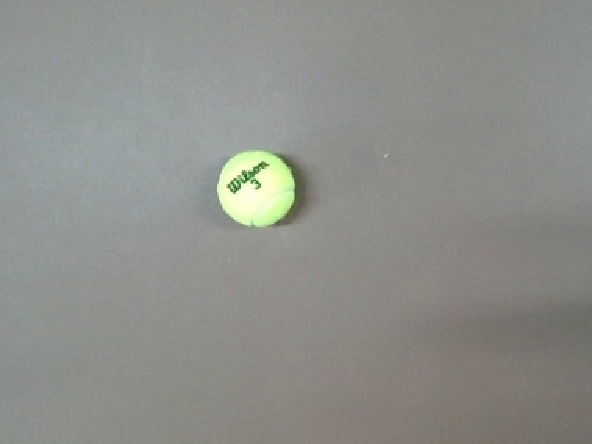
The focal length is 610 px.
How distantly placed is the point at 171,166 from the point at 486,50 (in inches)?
12.57

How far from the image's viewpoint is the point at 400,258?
58.6 cm

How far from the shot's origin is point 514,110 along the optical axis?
56.3 cm

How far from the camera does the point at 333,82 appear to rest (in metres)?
0.585

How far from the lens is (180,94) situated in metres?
0.606

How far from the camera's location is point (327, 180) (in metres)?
0.592

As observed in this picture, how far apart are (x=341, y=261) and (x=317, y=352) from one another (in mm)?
95

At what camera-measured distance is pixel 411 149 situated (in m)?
0.579

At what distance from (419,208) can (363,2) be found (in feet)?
0.648

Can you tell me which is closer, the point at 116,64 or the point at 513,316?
the point at 513,316

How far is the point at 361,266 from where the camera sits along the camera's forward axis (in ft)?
1.943

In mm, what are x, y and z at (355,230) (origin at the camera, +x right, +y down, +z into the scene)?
(59, 9, 591)

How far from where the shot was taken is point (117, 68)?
0.613m

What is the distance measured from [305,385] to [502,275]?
22.6 centimetres

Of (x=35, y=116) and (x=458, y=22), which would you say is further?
(x=35, y=116)

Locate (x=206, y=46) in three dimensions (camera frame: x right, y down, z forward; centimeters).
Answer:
(-8.1, -16.4, 59.9)

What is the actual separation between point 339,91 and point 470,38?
13.1 centimetres

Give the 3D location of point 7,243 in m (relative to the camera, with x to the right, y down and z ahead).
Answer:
(-0.287, 0.023, 0.640)

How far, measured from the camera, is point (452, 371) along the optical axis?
0.586 metres

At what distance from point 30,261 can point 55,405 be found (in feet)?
0.499

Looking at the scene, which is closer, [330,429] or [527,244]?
[527,244]
